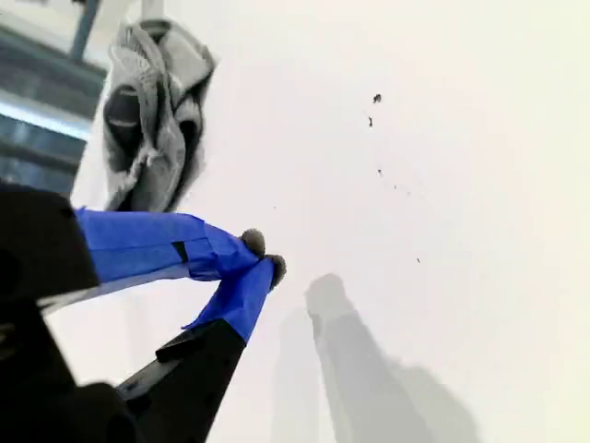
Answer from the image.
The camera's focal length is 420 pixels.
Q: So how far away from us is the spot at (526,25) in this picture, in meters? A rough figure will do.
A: 0.11 meters
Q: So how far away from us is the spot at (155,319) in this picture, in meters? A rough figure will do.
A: 0.27 meters
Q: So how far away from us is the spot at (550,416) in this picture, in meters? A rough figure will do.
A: 0.09 meters
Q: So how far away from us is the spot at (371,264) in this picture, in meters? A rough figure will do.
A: 0.14 meters
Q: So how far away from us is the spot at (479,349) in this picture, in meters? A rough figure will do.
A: 0.10 meters
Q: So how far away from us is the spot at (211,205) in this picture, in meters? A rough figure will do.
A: 0.24 meters
